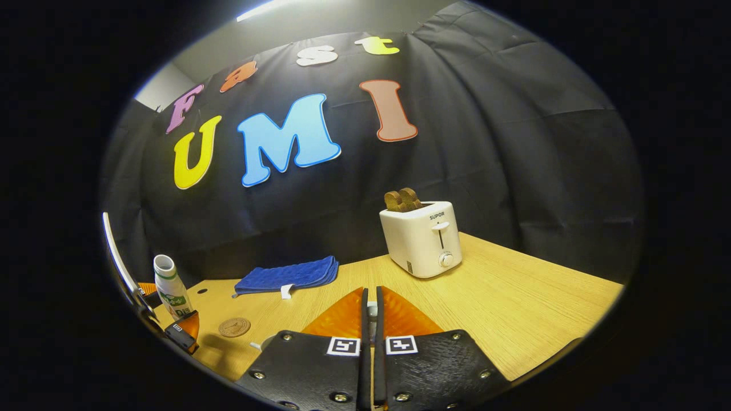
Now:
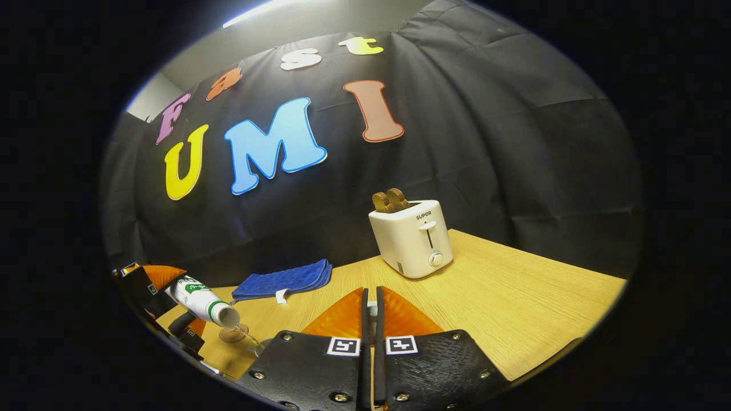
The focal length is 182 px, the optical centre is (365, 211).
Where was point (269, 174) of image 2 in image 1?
[282, 168]
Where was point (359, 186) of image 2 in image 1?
[370, 185]
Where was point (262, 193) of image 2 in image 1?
[273, 186]
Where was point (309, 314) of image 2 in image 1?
[314, 311]
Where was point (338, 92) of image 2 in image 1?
[354, 90]
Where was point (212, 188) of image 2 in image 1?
[221, 178]
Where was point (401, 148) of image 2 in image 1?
[414, 148]
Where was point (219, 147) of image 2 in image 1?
[231, 139]
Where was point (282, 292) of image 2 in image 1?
[287, 287]
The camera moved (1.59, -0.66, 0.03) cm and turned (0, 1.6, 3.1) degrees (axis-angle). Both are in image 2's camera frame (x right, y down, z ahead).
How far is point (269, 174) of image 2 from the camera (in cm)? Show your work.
Same point in image 1: (282, 168)
Lens distortion: too large to triangulate
Estimated depth: about 51.3 cm
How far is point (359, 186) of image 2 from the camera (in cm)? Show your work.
Same point in image 1: (370, 185)
Lens distortion: small
Without the rotation = (370, 185) rotated by (0, -1.6, -3.1) degrees = (364, 185)
Parallax in x = 364 - 359 = 5 px, too small to triangulate
Estimated depth: about 57.0 cm
